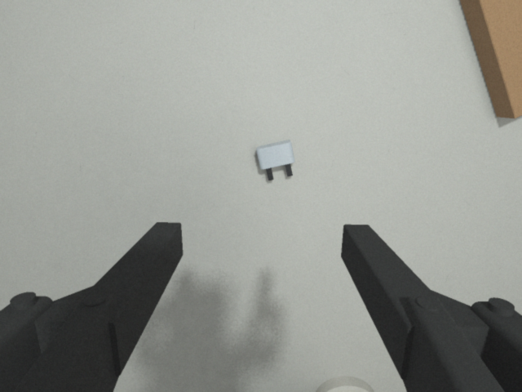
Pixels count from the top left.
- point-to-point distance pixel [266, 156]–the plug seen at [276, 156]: 1.1 centimetres
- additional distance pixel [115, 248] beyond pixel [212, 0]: 8.5 centimetres
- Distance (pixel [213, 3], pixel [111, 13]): 10.8 centimetres
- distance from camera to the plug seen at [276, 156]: 36.1 centimetres
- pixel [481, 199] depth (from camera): 39.2 centimetres
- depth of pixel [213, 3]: 34.4 centimetres
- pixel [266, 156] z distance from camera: 36.1 centimetres
